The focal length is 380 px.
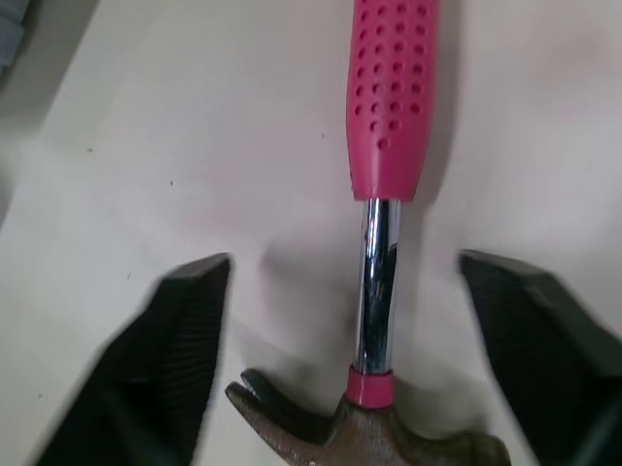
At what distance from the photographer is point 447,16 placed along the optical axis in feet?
0.333

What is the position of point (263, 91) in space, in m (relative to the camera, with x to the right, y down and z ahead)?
(-0.014, -0.041, 0.112)

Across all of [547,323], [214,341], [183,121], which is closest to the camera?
[547,323]

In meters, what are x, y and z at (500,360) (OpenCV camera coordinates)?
(0.041, 0.028, 0.081)

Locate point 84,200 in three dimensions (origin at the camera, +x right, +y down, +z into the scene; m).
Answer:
(-0.074, -0.010, 0.124)

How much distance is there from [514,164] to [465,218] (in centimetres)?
1.9

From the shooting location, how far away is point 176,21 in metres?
0.117

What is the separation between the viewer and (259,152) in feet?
0.369

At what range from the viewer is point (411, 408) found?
10.4 centimetres

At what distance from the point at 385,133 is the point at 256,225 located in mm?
45

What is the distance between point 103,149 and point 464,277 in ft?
0.378

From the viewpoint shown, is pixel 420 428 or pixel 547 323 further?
pixel 420 428

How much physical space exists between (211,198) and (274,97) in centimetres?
3.5

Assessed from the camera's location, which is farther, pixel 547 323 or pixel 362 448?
pixel 362 448

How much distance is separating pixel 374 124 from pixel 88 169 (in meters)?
0.093

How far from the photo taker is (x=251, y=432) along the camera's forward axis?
11.4 centimetres

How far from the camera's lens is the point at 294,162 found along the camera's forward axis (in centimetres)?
11.0

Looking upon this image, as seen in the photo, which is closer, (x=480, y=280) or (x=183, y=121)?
(x=480, y=280)

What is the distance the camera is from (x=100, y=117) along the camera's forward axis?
0.122m

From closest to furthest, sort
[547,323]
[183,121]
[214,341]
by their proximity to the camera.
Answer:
[547,323]
[214,341]
[183,121]

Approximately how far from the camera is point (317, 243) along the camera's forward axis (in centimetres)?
10.9

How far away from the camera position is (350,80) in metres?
0.099

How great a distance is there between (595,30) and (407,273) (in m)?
0.077
